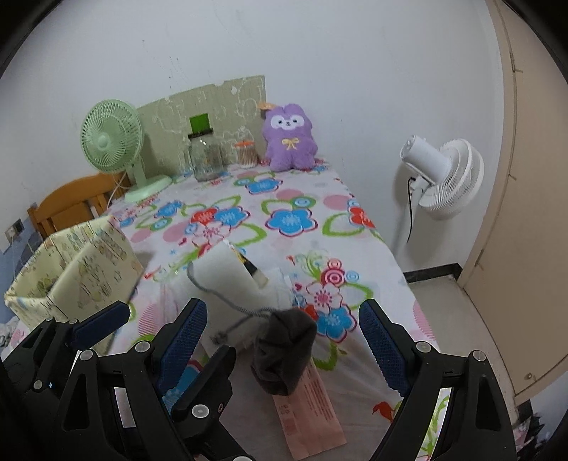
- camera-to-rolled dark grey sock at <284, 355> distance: 117 mm
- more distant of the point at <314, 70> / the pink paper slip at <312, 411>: the point at <314, 70>
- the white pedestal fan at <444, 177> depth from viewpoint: 500 mm
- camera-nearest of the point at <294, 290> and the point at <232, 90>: the point at <294, 290>
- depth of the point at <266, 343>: 122 mm
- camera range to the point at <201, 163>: 532 mm
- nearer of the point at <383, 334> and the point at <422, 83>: the point at <383, 334>
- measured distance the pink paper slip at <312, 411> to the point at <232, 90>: 743 mm
